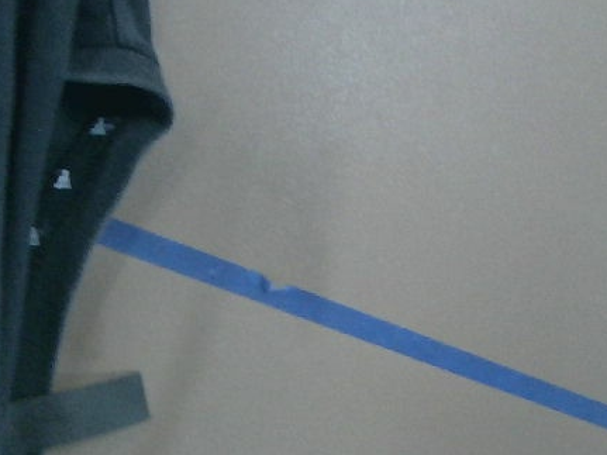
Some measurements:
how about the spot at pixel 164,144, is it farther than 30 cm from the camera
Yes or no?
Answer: no
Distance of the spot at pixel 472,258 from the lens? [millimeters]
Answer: roughly 264 mm
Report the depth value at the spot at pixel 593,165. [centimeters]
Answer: roughly 29.0 cm
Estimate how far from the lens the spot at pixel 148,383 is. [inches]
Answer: roughly 8.5 in
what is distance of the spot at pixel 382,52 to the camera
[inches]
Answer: roughly 10.1 in
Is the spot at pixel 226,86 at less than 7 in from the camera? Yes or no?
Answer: no
